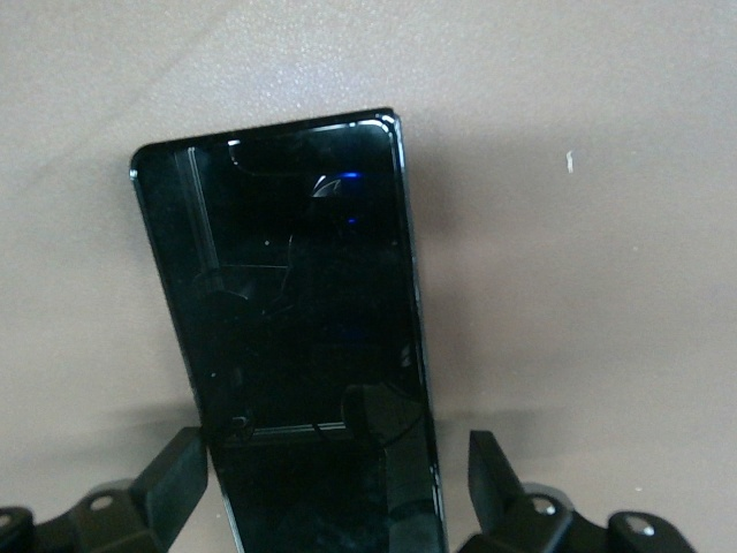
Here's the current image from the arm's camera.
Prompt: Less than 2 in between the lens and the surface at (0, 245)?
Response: No.

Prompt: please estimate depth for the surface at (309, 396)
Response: 5.2 in.

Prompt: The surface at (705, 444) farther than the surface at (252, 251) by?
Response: 1.5 in.

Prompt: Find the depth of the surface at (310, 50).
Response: 4.6 in.

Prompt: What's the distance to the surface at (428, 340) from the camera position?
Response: 5.6 in.

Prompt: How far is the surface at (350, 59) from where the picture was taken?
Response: 4.6 in.

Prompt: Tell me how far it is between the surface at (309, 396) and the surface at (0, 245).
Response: 3.9 in.

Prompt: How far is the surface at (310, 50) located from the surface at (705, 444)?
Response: 7.3 in.

